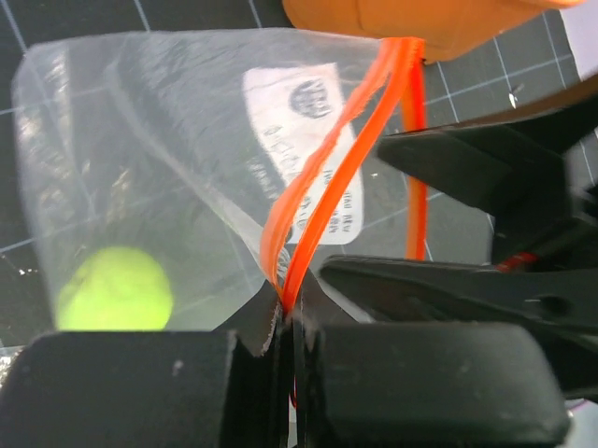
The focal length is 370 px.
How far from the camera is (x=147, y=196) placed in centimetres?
34.1

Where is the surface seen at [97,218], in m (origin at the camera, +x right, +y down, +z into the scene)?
(-0.181, -0.006, 0.326)

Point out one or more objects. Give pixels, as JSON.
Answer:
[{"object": "orange-red zipper", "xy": [322, 187]}]

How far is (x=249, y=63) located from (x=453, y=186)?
259 mm

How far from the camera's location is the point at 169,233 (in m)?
0.34

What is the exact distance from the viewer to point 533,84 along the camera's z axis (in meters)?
0.51

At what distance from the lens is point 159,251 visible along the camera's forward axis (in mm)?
342

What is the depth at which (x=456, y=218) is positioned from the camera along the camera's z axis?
17.98 inches

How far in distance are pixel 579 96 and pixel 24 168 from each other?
0.39 m

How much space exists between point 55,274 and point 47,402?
34.2 centimetres

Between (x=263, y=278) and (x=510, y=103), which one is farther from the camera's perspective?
(x=510, y=103)

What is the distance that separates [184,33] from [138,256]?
0.22 metres

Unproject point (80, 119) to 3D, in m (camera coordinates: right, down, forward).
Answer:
(-0.196, -0.095, 0.325)

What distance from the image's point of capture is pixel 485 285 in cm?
11.3

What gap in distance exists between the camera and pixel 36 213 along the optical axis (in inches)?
12.22

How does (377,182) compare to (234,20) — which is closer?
(234,20)

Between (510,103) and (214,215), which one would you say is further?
(510,103)

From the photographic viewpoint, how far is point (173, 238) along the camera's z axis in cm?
34.6
